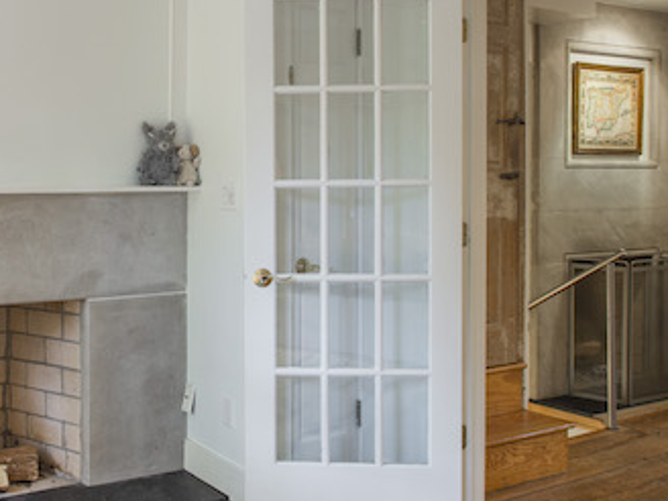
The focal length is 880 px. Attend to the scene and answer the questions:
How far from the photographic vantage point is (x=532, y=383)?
16.7 feet

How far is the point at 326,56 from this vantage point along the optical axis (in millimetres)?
3139

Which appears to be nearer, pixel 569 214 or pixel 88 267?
pixel 88 267

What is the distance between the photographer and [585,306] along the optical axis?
17.2 ft

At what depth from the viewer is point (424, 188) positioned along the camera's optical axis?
318 cm

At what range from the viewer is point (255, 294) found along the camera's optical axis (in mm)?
3154

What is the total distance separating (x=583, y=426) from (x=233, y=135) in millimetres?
2446

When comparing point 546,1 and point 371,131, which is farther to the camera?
point 546,1

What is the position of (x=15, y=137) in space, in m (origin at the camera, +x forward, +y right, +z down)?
(3.17, -1.21, -0.43)

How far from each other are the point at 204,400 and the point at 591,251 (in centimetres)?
271

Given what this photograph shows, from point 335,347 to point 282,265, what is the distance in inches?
13.4

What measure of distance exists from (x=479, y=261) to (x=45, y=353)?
1.76 meters

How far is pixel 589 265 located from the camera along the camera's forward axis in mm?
5250

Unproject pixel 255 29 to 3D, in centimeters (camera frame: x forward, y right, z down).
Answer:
(308, -28, -78)

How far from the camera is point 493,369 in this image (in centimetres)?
417

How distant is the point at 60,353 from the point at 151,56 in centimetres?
128

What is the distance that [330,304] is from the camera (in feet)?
10.5

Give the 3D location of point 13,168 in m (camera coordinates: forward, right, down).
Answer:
(3.18, -1.22, -0.31)

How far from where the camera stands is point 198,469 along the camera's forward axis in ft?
11.8

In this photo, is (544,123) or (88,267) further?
(544,123)

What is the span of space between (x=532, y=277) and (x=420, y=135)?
2.06 meters
